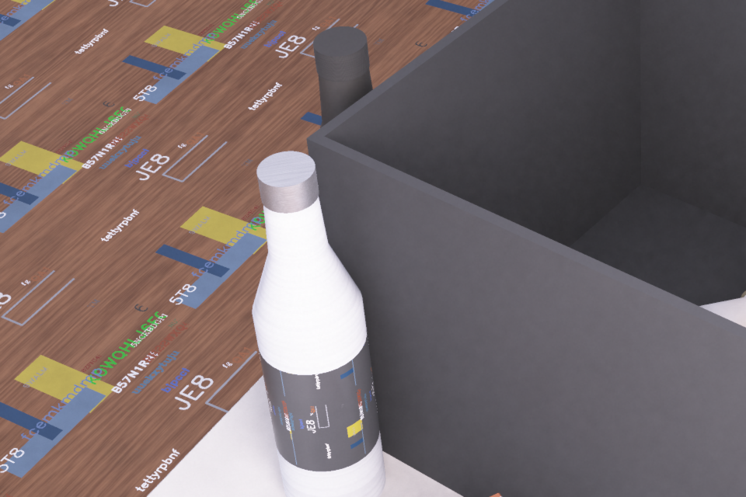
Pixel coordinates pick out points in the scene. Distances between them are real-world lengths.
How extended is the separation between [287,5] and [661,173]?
5.650 feet

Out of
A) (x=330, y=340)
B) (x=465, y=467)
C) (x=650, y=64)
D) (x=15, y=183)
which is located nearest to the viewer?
(x=330, y=340)

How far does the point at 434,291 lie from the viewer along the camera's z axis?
995mm

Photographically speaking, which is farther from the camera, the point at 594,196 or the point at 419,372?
the point at 594,196

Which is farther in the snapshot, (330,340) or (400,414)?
(400,414)

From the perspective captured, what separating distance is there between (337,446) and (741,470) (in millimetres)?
245

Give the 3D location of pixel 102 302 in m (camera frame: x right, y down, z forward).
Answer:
(-0.347, 0.069, 2.423)

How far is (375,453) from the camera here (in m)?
1.075

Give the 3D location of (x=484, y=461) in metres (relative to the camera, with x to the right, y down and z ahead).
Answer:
(0.062, 0.119, 1.052)

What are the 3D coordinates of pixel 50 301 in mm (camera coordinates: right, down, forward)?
(-415, 69, 2434)

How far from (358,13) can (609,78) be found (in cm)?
171.6

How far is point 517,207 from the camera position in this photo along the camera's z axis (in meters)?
1.176

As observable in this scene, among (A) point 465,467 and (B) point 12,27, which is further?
(B) point 12,27

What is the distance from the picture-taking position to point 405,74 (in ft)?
3.394

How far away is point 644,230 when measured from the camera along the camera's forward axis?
125.1cm

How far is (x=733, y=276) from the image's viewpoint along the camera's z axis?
1207 millimetres

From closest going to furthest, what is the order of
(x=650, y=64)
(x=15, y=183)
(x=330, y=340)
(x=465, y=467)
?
(x=330, y=340)
(x=465, y=467)
(x=650, y=64)
(x=15, y=183)

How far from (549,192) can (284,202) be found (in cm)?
29.0

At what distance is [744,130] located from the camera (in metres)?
1.196

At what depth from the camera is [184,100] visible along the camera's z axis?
108.53 inches

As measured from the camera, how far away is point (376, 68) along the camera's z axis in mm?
2773

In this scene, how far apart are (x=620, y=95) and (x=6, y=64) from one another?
1.813 metres

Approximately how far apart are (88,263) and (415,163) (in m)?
1.471
